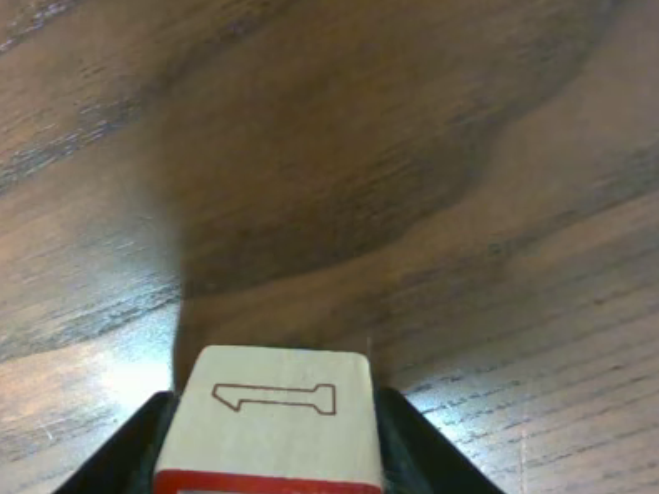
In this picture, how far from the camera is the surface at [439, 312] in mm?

93 mm

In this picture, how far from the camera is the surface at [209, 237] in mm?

89 mm

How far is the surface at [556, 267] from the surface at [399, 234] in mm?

25 mm

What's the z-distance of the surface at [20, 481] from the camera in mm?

108 mm

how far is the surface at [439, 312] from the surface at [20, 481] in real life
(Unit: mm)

93 mm

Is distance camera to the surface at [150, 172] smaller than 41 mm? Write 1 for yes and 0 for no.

0

